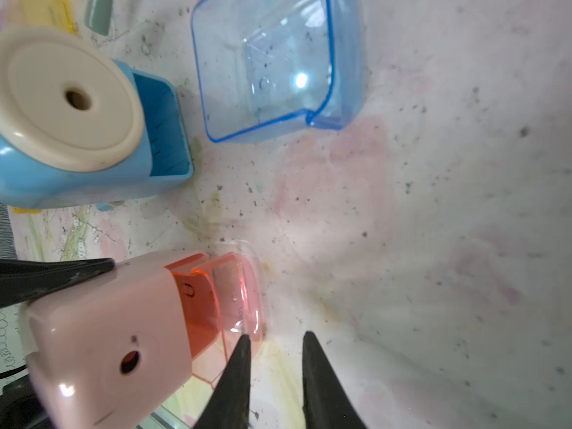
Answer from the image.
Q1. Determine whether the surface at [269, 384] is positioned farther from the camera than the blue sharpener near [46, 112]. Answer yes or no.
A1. yes

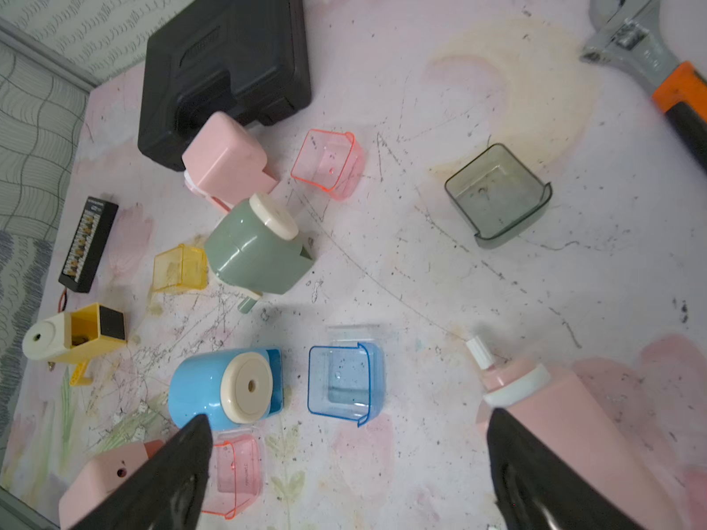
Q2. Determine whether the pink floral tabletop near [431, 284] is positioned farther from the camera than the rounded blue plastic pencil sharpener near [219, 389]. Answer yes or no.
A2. yes

